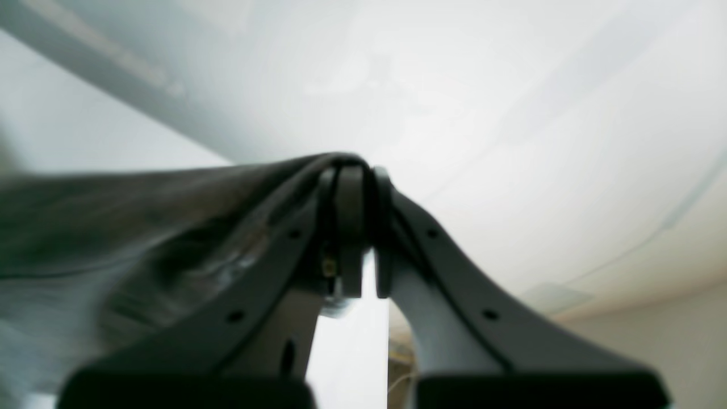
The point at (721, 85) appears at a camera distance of 485 mm.
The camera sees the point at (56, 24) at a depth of 461 mm.
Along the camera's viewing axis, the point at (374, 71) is 504 mm out.
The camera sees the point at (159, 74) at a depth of 518 mm.
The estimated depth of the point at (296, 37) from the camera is 471 mm.
